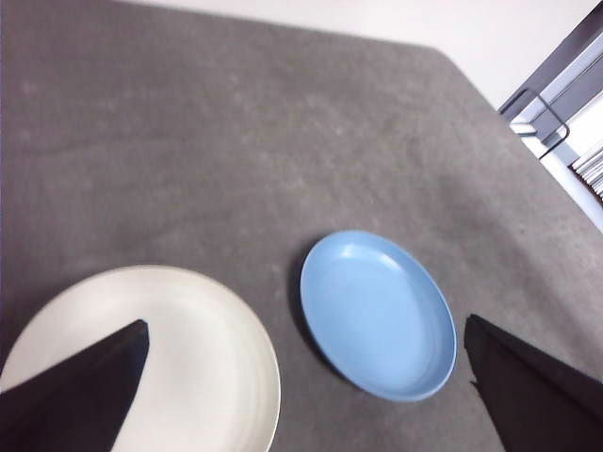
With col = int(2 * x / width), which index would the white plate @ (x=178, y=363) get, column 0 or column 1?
column 0
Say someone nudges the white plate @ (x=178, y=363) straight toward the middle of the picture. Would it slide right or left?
right
